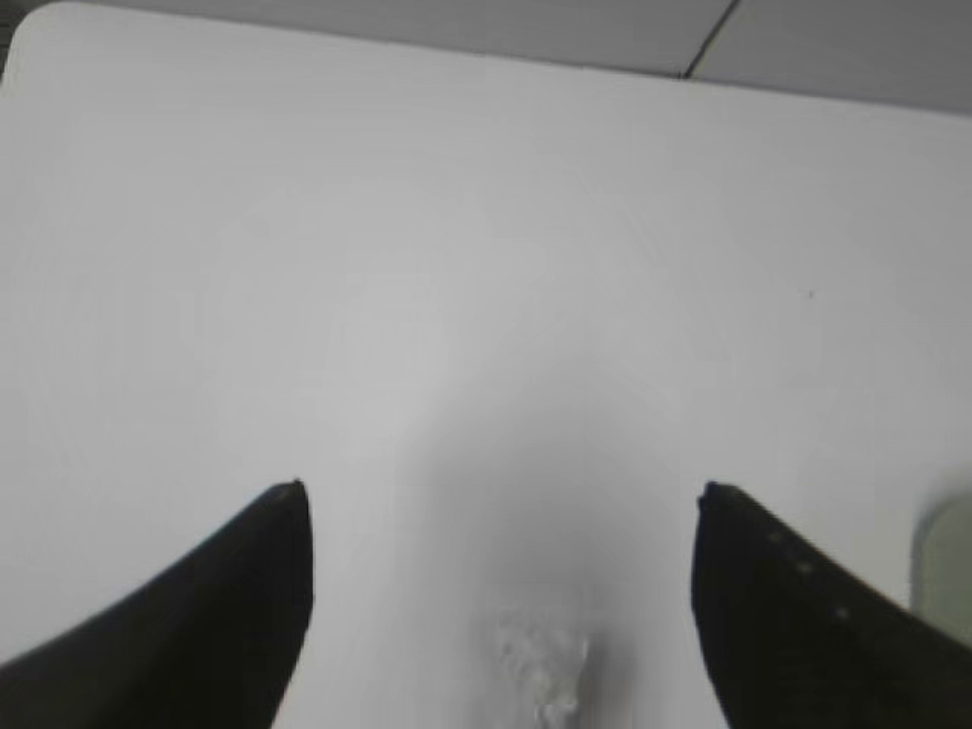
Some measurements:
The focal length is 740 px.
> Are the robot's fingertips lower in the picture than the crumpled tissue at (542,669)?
no
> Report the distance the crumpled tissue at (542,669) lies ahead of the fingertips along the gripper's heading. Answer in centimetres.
17.8
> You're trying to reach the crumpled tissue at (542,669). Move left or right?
right
